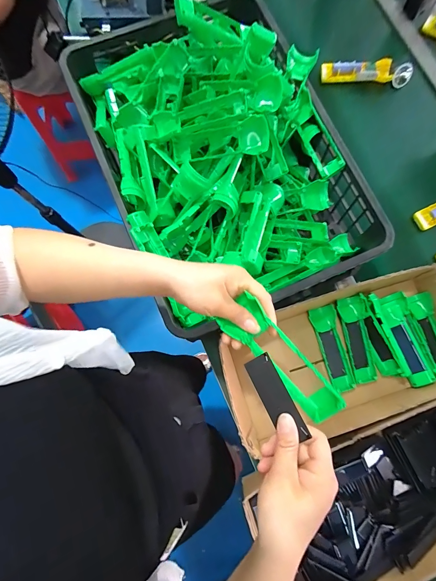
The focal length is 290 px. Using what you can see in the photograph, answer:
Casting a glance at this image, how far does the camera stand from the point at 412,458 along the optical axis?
1.559 ft

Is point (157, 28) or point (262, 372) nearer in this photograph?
point (262, 372)

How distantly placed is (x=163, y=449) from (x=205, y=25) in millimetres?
666

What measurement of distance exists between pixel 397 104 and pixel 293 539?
2.783ft

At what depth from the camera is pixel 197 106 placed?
0.489m

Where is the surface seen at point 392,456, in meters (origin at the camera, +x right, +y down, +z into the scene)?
(0.312, 0.299, 0.481)

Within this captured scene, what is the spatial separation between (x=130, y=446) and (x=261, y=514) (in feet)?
0.532

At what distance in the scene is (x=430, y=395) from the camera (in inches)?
18.43

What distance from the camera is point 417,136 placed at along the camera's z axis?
627mm

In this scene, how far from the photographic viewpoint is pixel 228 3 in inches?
22.86

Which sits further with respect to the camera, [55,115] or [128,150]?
[55,115]

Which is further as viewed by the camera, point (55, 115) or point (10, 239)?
point (55, 115)

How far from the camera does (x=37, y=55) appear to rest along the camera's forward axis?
3.100ft

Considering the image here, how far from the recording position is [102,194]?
1548 millimetres

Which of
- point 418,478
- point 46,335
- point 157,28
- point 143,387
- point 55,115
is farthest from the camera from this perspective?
point 55,115

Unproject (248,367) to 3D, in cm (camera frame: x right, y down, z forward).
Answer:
(3.3, 8.5, 30.6)

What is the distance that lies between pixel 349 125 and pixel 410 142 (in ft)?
0.446

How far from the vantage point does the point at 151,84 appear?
1.753ft

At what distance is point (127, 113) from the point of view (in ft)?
1.796

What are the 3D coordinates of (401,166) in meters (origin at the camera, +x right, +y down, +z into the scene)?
(0.392, -0.262, 0.608)

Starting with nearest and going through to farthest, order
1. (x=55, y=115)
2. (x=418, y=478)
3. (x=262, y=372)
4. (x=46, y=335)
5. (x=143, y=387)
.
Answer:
(x=46, y=335), (x=262, y=372), (x=143, y=387), (x=418, y=478), (x=55, y=115)

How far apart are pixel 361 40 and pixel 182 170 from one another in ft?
2.467

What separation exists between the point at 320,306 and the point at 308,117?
13.59 inches
